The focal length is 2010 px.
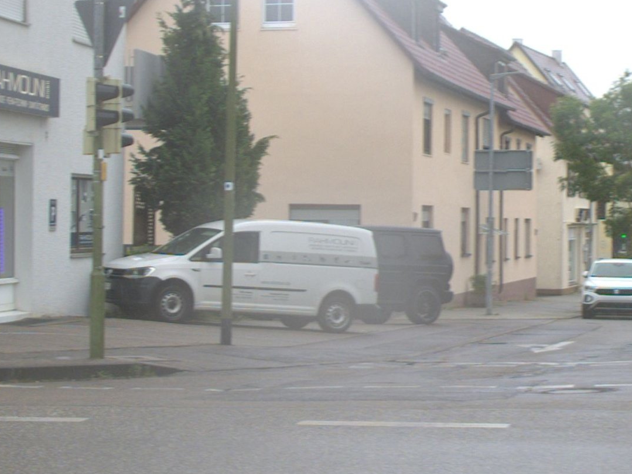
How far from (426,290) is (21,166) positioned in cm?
1303

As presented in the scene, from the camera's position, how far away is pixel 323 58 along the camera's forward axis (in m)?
52.5

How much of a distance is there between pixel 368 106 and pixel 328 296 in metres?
19.2

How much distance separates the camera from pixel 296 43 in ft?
173

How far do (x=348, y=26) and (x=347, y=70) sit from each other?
3.71ft

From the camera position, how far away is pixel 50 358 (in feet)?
68.8

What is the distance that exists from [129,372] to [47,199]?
33.2 ft

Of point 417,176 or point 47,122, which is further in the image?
point 417,176

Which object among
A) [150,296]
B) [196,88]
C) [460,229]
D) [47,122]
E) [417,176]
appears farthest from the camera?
[460,229]

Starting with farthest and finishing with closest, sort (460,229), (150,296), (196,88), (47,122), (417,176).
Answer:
(460,229), (417,176), (196,88), (150,296), (47,122)

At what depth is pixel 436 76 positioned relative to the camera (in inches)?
2060

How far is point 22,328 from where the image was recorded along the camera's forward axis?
25856 mm

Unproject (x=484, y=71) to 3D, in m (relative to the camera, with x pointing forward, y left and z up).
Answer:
(62.19, -5.21, 5.09)

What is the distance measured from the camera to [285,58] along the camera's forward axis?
5266 centimetres

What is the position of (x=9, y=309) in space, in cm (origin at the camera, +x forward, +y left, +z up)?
(2918, 446, -105)

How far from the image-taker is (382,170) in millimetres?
52117

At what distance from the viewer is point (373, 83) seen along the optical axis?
52.1 metres

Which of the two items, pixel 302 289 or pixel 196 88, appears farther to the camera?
pixel 196 88

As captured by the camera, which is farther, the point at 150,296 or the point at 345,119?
the point at 345,119

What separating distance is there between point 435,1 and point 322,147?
20.8ft

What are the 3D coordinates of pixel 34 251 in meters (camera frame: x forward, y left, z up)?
(30.33, 4.27, -0.22)

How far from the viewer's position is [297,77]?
52596 millimetres

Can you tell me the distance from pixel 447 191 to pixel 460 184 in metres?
2.12
